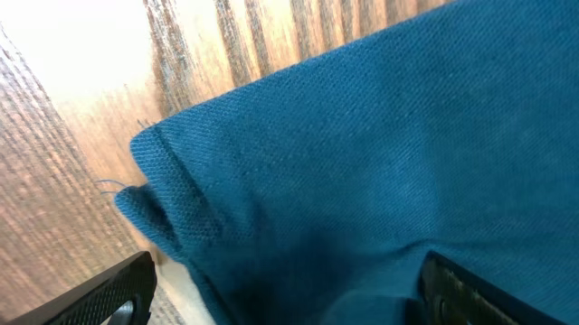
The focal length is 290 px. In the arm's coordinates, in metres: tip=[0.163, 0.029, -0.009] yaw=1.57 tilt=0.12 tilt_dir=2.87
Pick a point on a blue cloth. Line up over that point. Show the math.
Blue cloth: at (391, 153)
Spot straight below the gripper: (286, 265)
Error right in the picture ~ 0.030 m
Error up in the picture ~ 0.039 m
Picture right, in the arm's axes = (cos(yaw), sin(yaw)) = (cos(1.57), sin(1.57)) = (0.001, 1.000)
Picture up, in the arm's axes = (-sin(yaw), cos(yaw)) = (-1.000, 0.001)
Move = error right * picture right + error up * picture up = 0.030 * (0.001, 1.000) + 0.039 * (-1.000, 0.001) = (-0.039, 0.030) m
Goal = tip + move = (0.163, 0.029) + (-0.039, 0.030) = (0.124, 0.059) m
Distance to move = sqrt((-0.039)**2 + 0.030**2) = 0.049 m
Lined up to begin with (within 0.02 m)? 0.049 >= 0.02, so no
